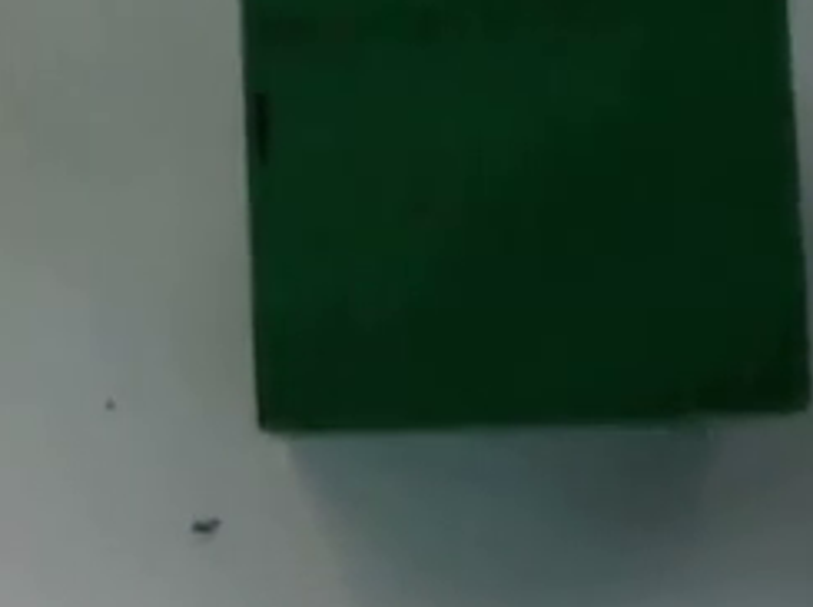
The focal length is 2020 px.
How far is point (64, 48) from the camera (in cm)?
23.0
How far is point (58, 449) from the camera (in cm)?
22.6
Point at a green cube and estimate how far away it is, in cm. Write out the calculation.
Location: (525, 217)
Edge pixels: (250, 168), (794, 145)
Span in pixels = √((794 − 250)² + (168 − 145)²) = 544 px
Real span ≈ 4.8 cm
Distance = focal length × real span / span in pixels = 2020 × 4.8 / 544 = 17.8 cm
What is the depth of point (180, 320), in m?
0.227
